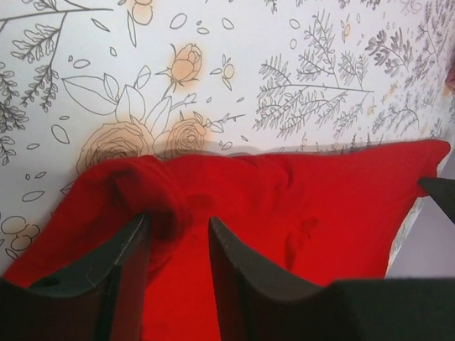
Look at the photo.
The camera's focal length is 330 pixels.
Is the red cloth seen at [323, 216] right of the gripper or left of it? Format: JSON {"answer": "right"}
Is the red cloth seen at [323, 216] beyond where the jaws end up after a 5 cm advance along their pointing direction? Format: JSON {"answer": true}
